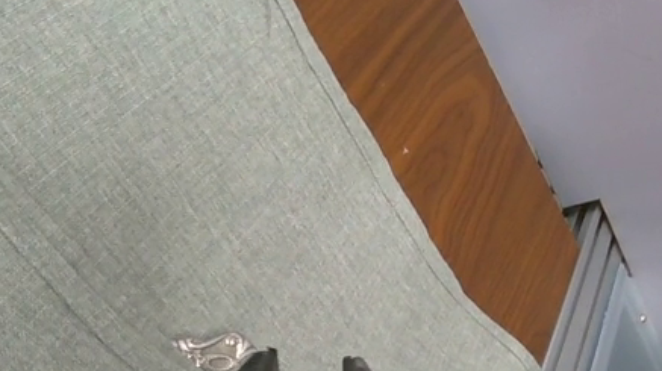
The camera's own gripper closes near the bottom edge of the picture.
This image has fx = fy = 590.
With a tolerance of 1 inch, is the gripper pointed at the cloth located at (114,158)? no
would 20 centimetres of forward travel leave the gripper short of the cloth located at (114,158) no
